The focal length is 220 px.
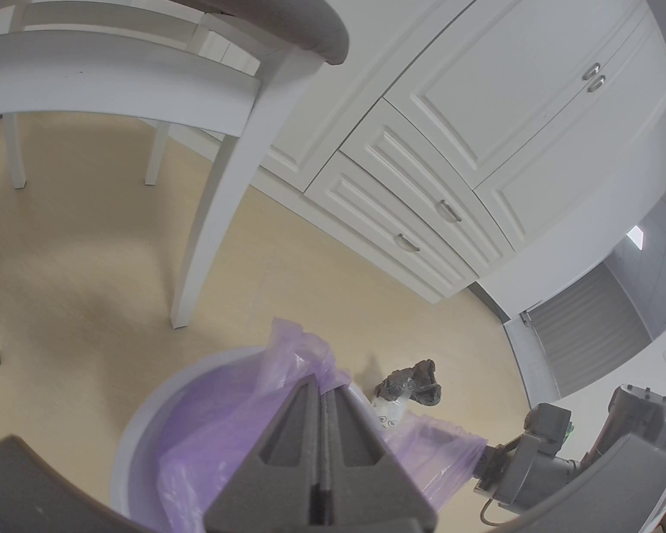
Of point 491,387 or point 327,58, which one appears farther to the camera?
point 491,387

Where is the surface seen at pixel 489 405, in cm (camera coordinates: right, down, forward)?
(79.8, 69.5, 89.3)

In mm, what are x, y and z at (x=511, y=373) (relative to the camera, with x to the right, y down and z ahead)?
(1459, 857, 1438)

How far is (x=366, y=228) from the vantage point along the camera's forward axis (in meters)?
0.765

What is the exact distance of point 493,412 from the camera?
881mm

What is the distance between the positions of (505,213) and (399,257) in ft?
1.387

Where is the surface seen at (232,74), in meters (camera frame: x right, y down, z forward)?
(-0.053, -0.104, 0.090)

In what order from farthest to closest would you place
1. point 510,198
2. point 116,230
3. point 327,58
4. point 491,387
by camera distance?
point 491,387
point 510,198
point 116,230
point 327,58

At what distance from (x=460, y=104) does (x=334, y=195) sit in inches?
17.64

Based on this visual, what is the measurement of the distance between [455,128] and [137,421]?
0.773m

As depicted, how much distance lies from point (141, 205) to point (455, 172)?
829mm

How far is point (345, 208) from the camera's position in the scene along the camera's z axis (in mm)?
715

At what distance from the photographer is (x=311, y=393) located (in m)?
0.075

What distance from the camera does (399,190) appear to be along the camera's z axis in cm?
65.0

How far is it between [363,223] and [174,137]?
0.693 metres

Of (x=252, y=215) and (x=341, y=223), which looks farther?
(x=341, y=223)

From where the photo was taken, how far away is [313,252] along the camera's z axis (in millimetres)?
692

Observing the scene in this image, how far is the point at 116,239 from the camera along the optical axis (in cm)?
31.8

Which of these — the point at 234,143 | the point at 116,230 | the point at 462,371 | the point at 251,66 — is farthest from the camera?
the point at 462,371

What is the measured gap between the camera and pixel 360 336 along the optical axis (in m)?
0.608

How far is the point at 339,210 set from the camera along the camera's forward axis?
2.376ft

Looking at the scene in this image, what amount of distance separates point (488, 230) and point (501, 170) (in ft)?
0.742

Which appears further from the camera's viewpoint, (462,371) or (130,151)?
(462,371)
